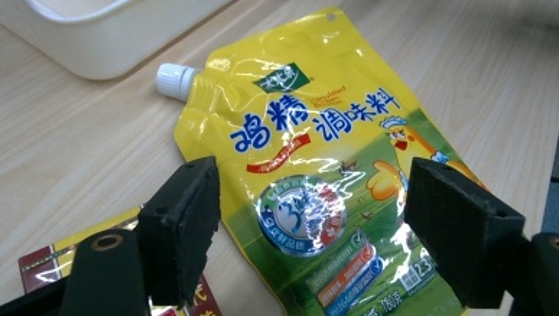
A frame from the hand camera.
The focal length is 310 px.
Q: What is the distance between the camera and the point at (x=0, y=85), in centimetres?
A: 19.0 centimetres.
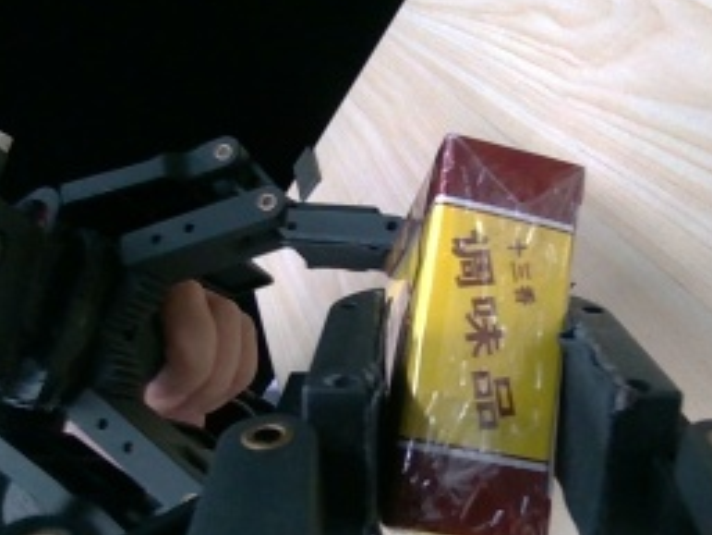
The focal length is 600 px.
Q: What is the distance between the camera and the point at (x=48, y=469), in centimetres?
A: 15.9 centimetres.
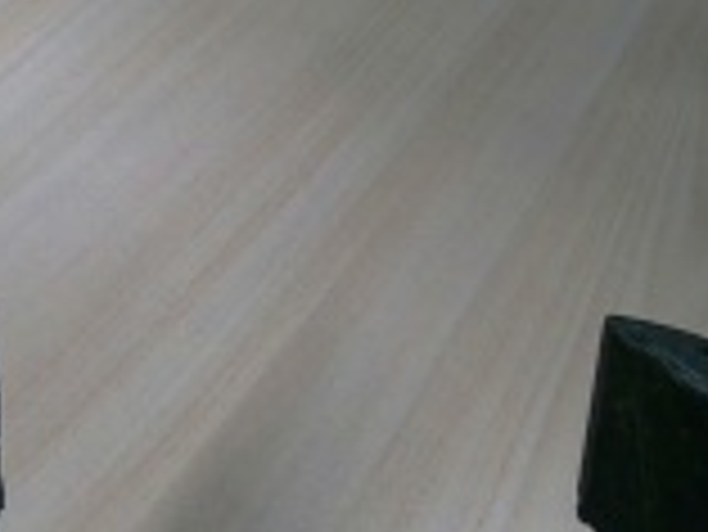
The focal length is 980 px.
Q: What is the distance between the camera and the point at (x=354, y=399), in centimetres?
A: 17.9 centimetres.
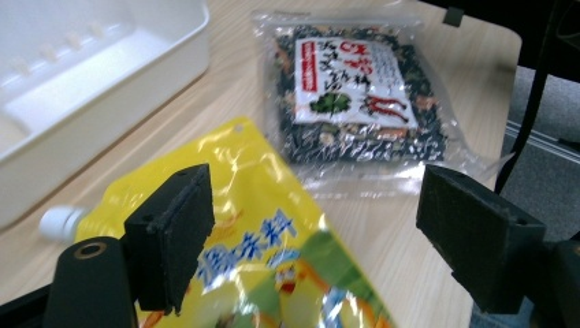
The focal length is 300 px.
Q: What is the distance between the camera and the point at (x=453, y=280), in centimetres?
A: 18.2 centimetres.
